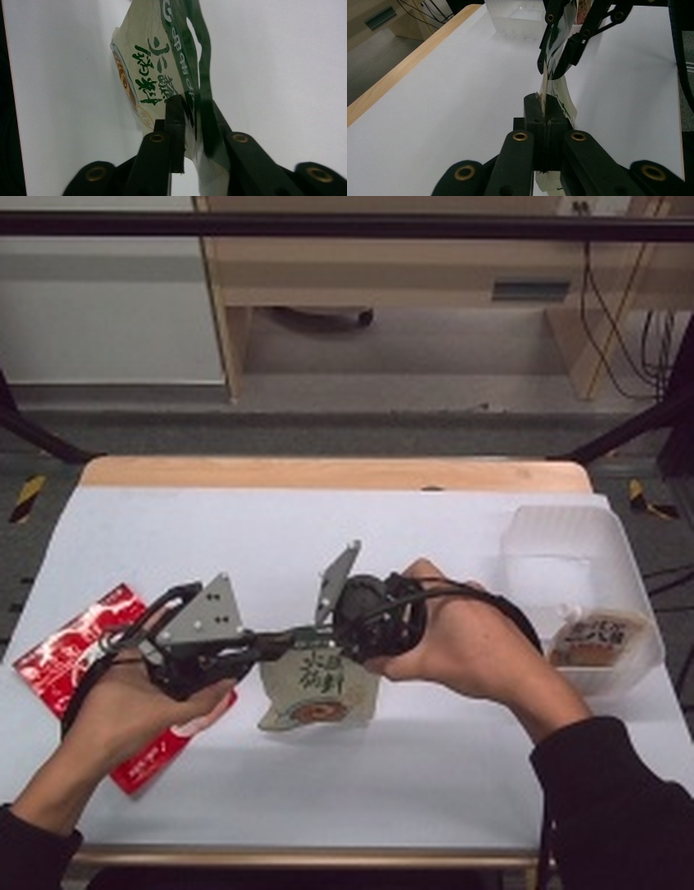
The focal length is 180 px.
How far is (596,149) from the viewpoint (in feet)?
0.217

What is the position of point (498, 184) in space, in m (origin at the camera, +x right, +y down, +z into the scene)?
(-0.007, 0.025, 0.052)

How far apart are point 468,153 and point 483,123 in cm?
5.0

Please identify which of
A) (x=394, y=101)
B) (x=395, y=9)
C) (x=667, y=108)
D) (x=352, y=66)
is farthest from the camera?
(x=352, y=66)

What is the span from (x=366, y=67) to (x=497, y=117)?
177.8cm

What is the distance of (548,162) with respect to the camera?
0.277ft

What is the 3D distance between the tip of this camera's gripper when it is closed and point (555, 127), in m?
0.032

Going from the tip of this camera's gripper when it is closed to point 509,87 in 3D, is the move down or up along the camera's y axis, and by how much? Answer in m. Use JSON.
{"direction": "up", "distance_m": 0.026}

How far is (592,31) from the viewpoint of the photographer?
0.450 feet

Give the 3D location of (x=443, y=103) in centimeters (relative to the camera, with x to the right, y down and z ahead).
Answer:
(-13.9, 1.1, 32.0)

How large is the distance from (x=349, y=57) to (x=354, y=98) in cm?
63.8

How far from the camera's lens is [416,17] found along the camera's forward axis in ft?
4.556

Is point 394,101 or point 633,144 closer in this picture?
point 633,144

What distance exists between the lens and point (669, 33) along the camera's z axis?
34.7cm

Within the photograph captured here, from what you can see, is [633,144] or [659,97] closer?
[633,144]

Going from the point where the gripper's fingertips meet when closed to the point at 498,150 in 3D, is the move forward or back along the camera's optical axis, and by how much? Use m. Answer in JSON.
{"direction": "forward", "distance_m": 0.138}

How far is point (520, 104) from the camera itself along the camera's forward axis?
0.967 ft

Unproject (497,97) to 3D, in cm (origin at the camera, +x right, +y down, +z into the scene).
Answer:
(-4.1, -0.1, 31.1)

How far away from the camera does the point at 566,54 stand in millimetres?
152

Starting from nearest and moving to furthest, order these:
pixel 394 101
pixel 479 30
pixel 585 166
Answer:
pixel 585 166
pixel 394 101
pixel 479 30

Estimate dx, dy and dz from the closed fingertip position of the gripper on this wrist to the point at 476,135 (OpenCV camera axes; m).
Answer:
(-0.077, 0.049, 0.158)

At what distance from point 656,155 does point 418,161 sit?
12.66 inches

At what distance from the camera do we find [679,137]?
22.6cm

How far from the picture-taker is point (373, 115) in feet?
1.074

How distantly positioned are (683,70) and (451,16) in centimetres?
179.9

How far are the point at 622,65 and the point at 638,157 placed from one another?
16.5cm

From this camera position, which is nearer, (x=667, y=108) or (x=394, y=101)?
(x=667, y=108)
